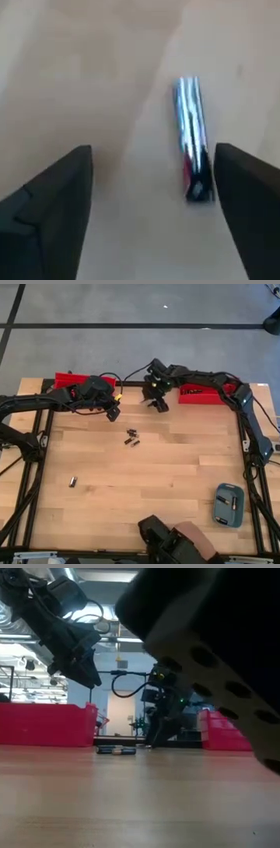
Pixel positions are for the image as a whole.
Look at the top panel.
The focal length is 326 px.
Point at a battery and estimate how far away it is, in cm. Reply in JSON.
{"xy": [191, 136], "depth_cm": 11.9}
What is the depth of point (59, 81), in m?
0.118
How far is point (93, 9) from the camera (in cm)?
12.4
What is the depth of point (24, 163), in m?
0.112
